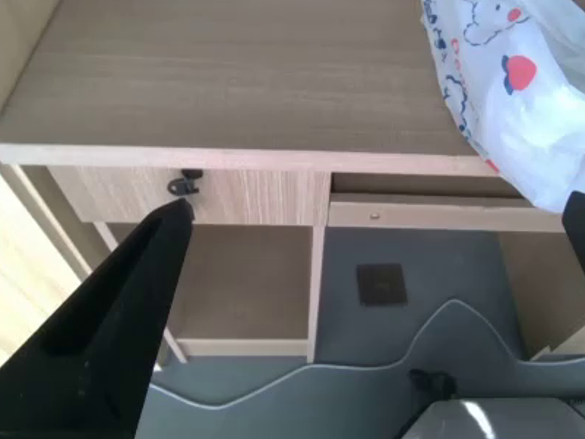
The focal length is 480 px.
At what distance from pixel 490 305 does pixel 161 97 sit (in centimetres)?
94.0

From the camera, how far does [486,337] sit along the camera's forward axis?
3.553 feet

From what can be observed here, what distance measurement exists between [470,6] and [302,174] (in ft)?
0.727

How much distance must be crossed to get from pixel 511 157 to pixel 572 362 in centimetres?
90.2

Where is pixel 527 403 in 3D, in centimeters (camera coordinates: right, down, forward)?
(49.7, 38.8, 96.4)

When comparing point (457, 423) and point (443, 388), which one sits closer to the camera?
point (457, 423)

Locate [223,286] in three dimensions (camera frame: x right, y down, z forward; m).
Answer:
(-0.144, 0.142, 1.031)

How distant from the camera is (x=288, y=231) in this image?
1111 millimetres

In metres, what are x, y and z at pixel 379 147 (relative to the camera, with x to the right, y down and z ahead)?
(0.086, -0.070, 0.462)

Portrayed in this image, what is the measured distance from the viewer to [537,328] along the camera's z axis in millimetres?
1001

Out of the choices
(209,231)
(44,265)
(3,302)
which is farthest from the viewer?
(209,231)

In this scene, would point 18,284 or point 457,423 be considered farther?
point 457,423

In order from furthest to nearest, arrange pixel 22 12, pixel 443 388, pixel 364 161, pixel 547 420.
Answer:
pixel 443 388 → pixel 547 420 → pixel 22 12 → pixel 364 161

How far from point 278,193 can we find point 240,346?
0.562 m

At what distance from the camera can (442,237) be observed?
1241mm

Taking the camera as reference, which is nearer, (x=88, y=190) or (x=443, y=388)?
(x=88, y=190)

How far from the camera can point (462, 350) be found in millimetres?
1066

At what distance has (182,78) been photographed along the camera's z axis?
515 millimetres

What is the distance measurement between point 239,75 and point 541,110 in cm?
30.6

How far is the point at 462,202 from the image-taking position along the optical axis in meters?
0.546

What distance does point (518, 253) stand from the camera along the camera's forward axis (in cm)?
111.2

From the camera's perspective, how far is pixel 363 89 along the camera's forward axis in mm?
511

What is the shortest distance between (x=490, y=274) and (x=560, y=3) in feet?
2.581
